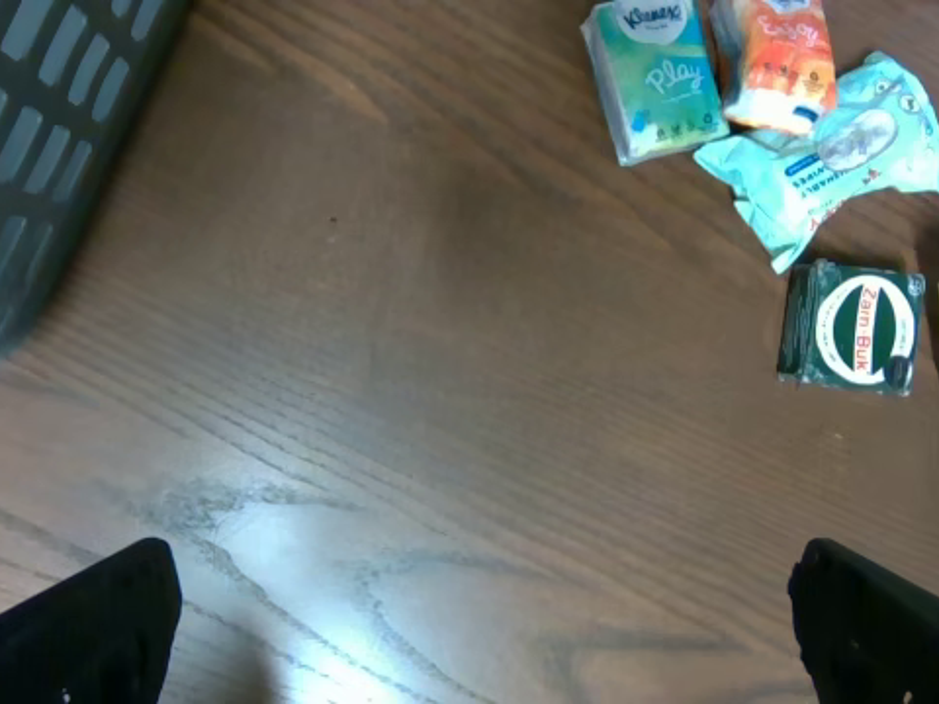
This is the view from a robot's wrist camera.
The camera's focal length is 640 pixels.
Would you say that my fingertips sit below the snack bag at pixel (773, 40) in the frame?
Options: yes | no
yes
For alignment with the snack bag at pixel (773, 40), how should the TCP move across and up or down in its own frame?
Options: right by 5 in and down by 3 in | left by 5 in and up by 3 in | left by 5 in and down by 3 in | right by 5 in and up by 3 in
right by 5 in and up by 3 in
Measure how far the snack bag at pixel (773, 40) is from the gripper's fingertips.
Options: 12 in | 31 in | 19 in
12 in
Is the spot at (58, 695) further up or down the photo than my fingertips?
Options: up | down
down
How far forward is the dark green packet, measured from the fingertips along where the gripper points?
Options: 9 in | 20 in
9 in
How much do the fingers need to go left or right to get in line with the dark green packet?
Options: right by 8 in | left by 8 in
right by 8 in
